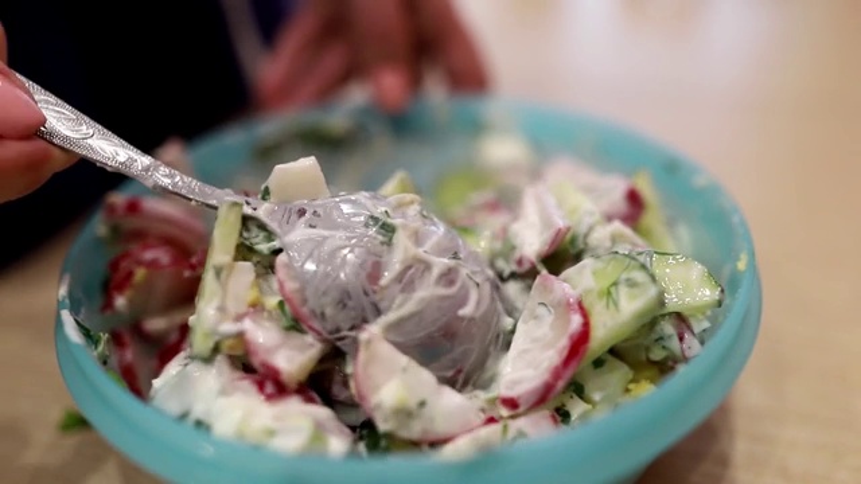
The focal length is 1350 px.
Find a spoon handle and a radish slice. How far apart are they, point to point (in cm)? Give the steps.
Spoon handle: pixel (113, 151), depth ~ 30.8 cm
Radish slice: pixel (544, 347), depth ~ 29.0 cm
Gap across the image ~ 10.6 cm
Depth gap = 30.8 - 29.0 = 1.8 cm
Straight-line distance = sqrt(gap across the image**2 + depth gap**2) = sqrt(10.6**2 + 1.8**2) = 10.8 cm
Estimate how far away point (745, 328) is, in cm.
29.9
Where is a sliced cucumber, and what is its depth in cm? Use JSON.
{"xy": [214, 277], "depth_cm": 29.2}
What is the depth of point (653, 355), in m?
0.30
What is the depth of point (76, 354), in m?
0.30
